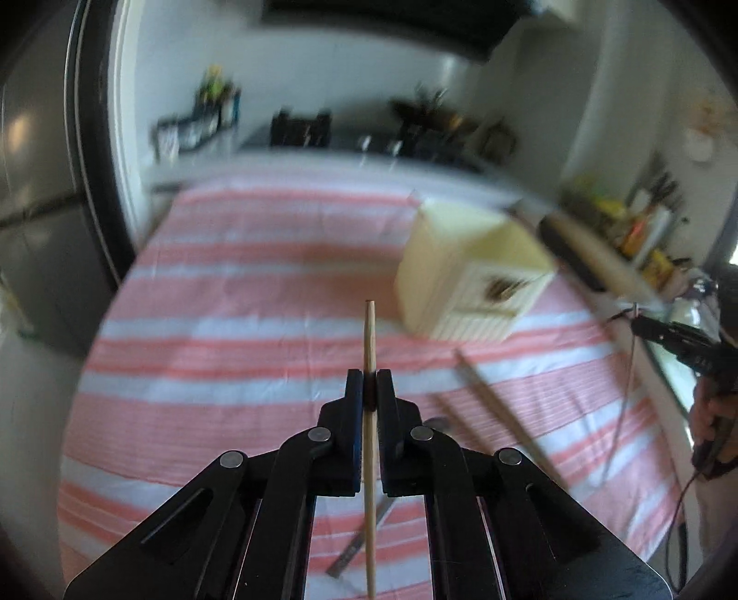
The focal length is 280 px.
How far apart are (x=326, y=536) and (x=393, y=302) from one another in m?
0.29

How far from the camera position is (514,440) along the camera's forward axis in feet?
0.85

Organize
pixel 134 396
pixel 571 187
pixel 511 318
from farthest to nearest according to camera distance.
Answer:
1. pixel 571 187
2. pixel 511 318
3. pixel 134 396

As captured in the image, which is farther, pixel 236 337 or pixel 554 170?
pixel 554 170

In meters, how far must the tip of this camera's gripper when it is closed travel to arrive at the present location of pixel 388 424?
0.05

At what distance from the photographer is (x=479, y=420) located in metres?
0.28

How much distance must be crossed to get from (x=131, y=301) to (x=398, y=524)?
16.23 inches

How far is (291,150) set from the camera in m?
0.63

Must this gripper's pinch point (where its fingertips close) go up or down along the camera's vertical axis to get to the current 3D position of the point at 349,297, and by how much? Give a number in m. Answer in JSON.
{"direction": "up", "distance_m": 0.045}

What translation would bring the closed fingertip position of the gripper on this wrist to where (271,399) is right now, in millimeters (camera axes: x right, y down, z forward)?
(-92, 57, 124)

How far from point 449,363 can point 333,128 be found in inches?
36.99

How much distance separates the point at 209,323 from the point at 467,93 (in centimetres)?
129.7

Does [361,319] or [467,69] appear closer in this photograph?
[361,319]

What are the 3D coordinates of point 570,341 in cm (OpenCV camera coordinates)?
(34.6, 6.1, 39.1)

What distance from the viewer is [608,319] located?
0.43m

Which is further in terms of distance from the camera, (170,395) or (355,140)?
(355,140)

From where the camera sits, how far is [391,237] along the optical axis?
49.4cm

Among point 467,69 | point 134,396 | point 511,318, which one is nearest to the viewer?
point 134,396

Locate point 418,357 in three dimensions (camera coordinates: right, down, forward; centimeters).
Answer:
(5.9, 6.1, 32.3)

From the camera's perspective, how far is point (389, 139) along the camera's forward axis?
86.1 cm

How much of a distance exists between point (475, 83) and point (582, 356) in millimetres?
1182

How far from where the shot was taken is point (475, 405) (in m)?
0.29

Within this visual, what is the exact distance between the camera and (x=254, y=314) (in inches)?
12.69

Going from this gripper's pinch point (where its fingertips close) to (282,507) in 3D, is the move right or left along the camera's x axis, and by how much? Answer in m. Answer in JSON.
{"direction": "left", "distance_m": 0.018}

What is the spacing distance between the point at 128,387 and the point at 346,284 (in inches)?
12.12

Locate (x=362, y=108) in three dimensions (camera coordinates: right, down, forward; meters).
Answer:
(-0.018, -0.798, 0.957)

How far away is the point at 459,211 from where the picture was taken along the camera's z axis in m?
0.35
